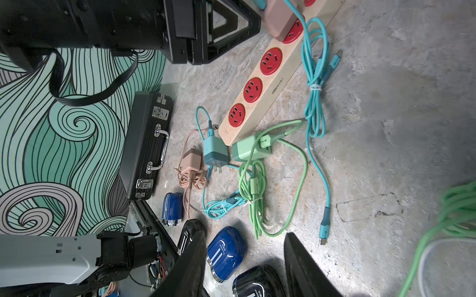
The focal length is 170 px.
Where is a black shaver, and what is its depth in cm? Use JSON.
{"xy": [257, 283], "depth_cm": 20.7}
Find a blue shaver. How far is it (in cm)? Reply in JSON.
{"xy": [226, 253], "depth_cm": 24.9}
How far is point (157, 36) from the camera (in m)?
0.151
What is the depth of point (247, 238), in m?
0.261
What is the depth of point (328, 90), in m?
0.210
